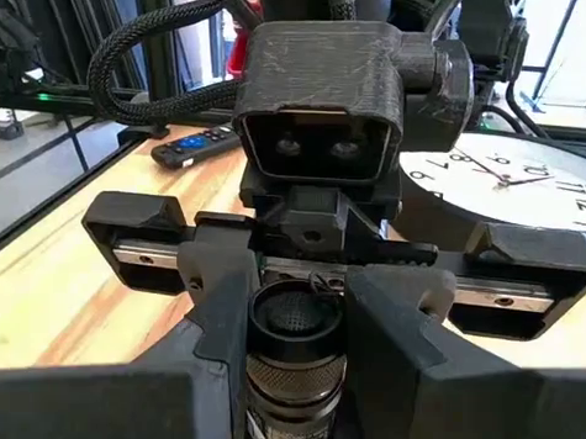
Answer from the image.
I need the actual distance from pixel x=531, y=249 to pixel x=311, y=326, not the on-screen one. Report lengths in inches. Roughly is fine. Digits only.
4
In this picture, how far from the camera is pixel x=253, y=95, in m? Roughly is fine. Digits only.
0.10
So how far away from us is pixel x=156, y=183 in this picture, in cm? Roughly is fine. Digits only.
41
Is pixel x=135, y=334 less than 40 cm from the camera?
yes
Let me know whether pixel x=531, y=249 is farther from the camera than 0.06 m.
yes
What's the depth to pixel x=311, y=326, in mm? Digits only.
91
